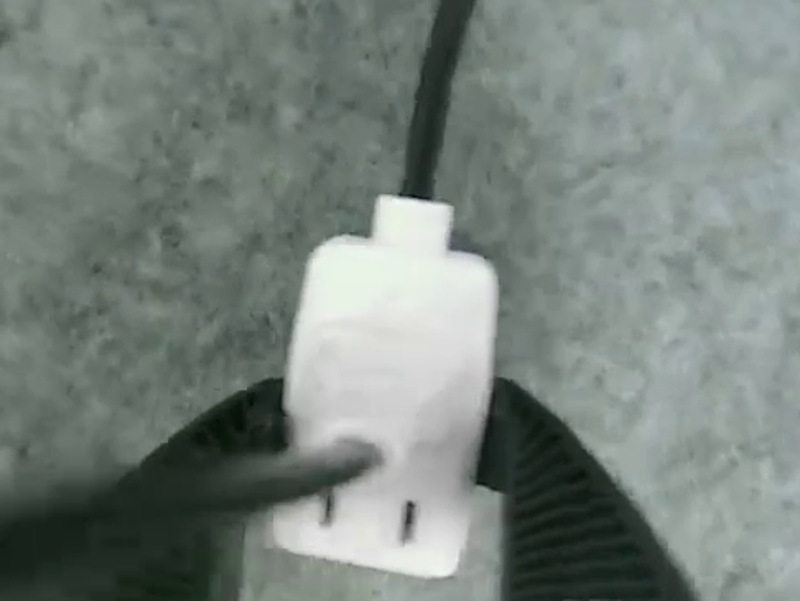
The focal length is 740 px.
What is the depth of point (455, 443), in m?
0.115
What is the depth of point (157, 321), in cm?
13.0
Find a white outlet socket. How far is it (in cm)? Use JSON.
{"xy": [394, 326], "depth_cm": 11.5}
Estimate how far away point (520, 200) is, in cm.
13.6
